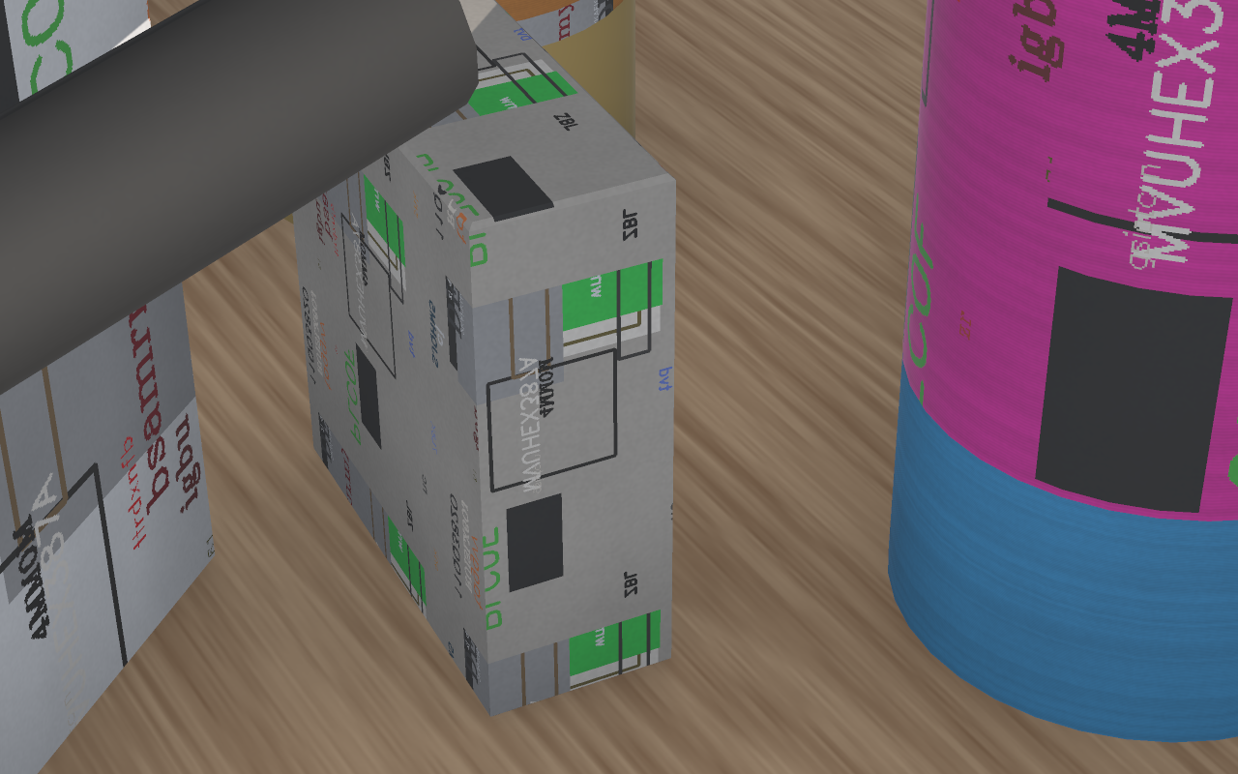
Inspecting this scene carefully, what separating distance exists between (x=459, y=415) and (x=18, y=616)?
0.07 m

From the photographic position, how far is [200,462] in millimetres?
385

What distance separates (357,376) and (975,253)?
0.10 metres

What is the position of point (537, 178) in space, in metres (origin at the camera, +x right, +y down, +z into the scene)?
(-0.011, -0.027, 0.328)

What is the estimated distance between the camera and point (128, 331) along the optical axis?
1.166ft

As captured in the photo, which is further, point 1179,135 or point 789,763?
point 789,763

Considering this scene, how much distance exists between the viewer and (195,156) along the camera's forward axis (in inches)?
9.07

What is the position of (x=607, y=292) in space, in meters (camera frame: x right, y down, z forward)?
(-0.001, -0.012, 0.334)

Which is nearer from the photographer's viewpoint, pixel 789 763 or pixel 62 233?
pixel 62 233

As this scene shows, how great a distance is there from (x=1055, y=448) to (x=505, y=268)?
0.08m

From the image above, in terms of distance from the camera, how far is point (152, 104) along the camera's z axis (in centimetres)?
23.0

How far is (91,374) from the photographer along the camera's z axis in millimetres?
348

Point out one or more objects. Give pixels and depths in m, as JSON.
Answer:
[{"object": "box", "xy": [506, 373], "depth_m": 0.333}]

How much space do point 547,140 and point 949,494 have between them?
7.8 centimetres

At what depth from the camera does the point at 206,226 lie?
233mm

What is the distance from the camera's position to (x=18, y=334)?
224 millimetres

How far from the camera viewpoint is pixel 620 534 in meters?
0.36

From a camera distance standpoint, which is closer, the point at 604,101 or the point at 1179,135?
the point at 1179,135
